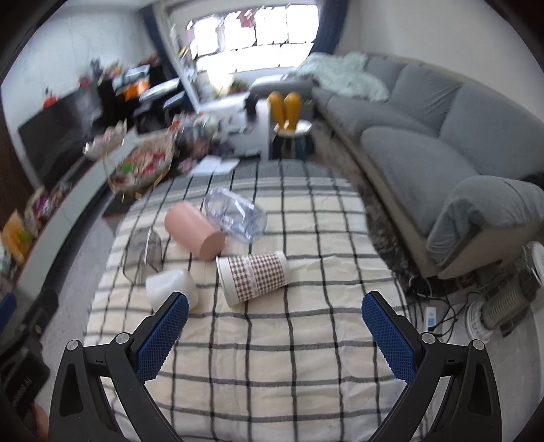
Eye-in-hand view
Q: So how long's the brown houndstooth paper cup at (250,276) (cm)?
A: ~9.0cm
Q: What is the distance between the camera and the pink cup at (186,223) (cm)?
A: ~33.4cm
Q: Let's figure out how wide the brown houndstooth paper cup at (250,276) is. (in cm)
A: ~5.6cm
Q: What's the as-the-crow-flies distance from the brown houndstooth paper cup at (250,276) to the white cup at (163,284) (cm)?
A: ~12.5cm
